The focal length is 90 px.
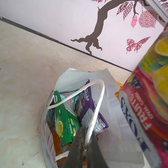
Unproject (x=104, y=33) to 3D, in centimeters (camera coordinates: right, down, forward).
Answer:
(13.7, -31.5, 61.6)

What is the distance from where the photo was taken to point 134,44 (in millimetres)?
721

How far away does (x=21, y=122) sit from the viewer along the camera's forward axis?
0.323 m

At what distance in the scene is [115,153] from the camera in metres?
0.233

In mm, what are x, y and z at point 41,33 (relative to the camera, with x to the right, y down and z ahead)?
(-254, -287, 552)

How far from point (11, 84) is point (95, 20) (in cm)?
52.4

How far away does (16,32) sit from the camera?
455 mm

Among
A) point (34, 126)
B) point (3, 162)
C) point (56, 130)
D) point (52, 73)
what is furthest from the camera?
point (52, 73)

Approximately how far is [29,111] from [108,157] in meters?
0.293

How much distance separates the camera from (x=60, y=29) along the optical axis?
0.553 m

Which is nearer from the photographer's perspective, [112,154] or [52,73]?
[112,154]

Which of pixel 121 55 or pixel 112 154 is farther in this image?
pixel 121 55

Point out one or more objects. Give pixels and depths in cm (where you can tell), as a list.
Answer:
- teal packet [71,99]
- purple packet [87,96]
- white cord handle [99,104]
- green packet [66,120]: 21.6 cm

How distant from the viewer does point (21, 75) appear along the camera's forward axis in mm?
386

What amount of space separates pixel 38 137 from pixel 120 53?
2.513 feet

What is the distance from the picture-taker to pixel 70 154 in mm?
64

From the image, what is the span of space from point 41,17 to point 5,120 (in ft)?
1.563

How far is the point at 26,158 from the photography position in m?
0.293
